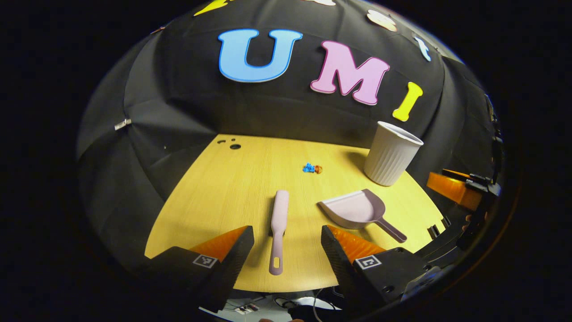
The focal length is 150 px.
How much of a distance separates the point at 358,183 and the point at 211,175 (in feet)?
1.83

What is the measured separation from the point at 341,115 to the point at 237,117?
513mm

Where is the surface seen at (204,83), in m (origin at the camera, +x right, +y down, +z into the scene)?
(-0.363, -0.405, 0.468)

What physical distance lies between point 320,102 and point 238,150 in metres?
0.45

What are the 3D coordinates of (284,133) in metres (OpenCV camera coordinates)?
(-0.008, -0.174, 0.715)

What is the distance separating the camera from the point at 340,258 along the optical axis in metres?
0.09

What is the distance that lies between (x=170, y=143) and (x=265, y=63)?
64.0 cm

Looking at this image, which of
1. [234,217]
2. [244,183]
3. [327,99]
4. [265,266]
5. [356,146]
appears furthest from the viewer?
[356,146]

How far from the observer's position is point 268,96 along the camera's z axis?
56.5 centimetres

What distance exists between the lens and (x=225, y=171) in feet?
1.57

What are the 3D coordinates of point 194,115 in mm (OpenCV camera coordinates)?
(-469, -277, 588)

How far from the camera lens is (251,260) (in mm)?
234

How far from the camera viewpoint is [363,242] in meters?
0.11

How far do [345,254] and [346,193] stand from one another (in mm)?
405

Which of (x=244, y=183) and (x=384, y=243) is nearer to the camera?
(x=384, y=243)

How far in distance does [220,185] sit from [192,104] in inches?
19.33

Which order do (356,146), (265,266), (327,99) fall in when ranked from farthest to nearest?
1. (356,146)
2. (327,99)
3. (265,266)

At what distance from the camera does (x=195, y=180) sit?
1.366 ft

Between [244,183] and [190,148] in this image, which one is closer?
[244,183]

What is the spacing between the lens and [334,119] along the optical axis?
0.65 m

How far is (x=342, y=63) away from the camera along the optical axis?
428mm

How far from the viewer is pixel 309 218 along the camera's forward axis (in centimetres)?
36.2
